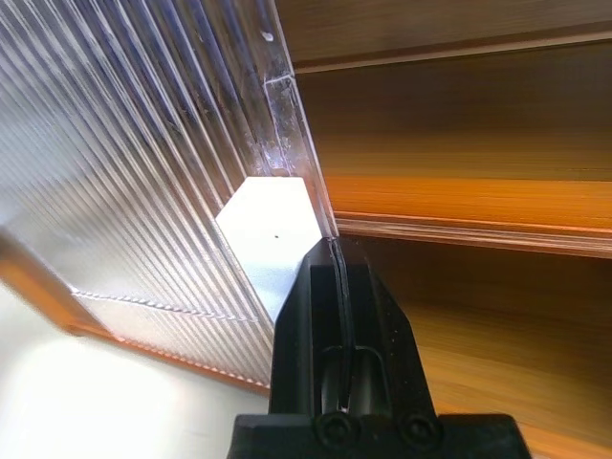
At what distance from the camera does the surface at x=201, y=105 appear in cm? ~10.7 cm
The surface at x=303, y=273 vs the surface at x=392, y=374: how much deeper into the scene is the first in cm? ~2.2 cm
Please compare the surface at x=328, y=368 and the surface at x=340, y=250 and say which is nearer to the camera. the surface at x=328, y=368
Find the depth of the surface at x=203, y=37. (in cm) ~9.4 cm
